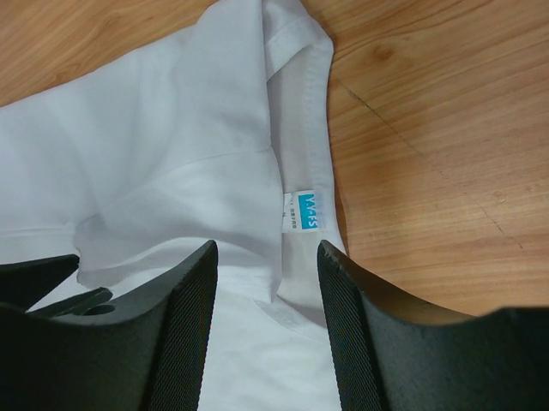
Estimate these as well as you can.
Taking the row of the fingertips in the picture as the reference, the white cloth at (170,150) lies above it.
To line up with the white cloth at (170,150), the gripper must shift left.
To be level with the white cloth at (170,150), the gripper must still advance 8.9 cm.
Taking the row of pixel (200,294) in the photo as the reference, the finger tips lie above it.
